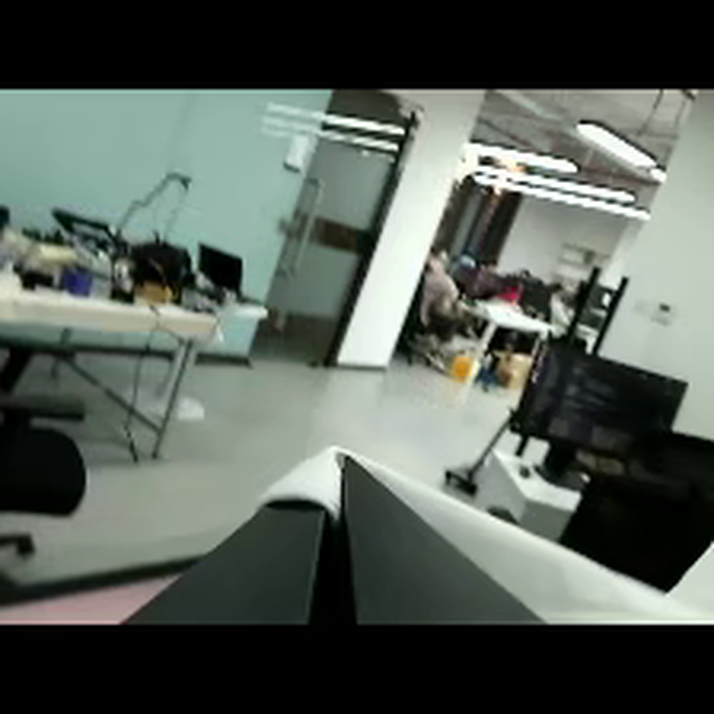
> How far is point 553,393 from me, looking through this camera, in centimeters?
around 210.5 cm
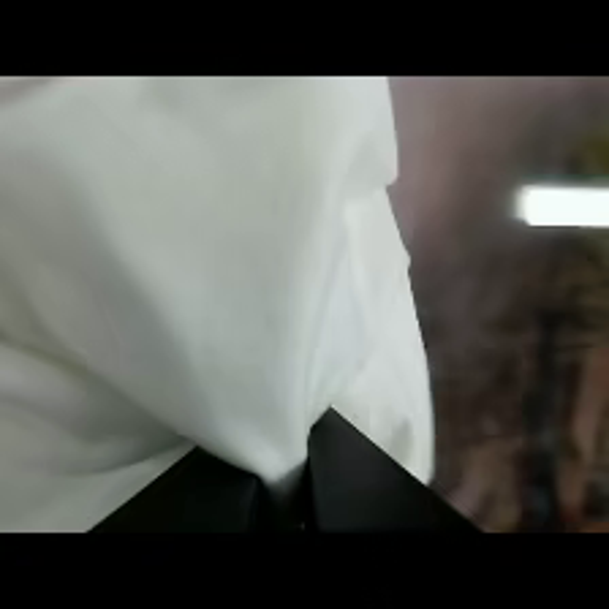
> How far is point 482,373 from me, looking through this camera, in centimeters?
around 47.4 cm
